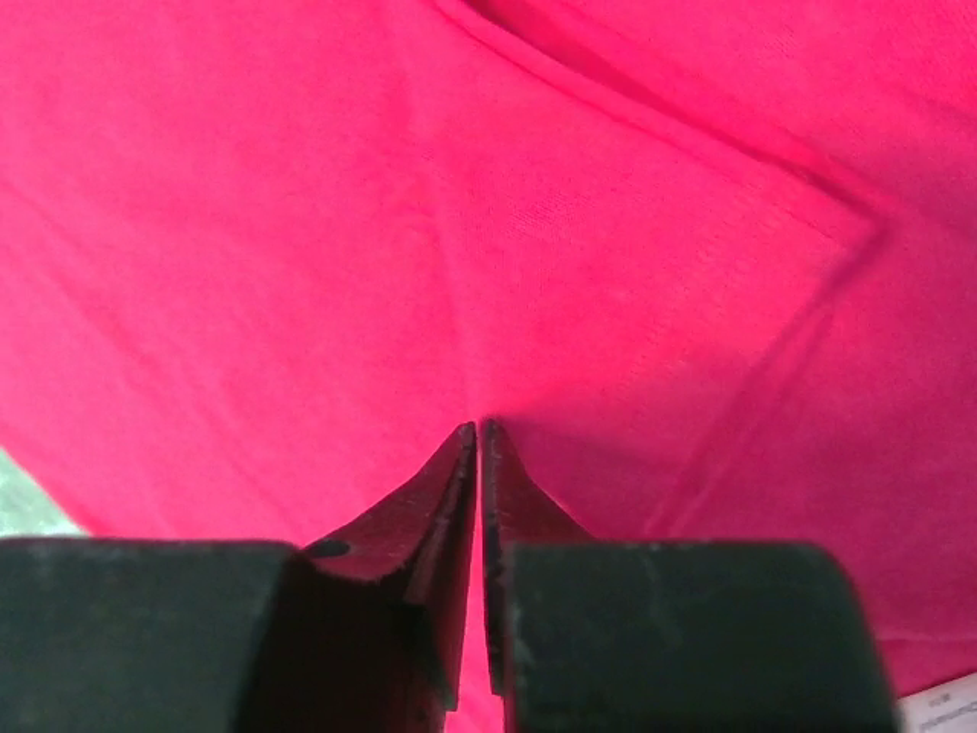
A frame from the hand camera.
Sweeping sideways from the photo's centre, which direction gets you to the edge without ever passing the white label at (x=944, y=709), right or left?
Left
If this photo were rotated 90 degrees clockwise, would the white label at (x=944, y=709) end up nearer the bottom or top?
Bottom
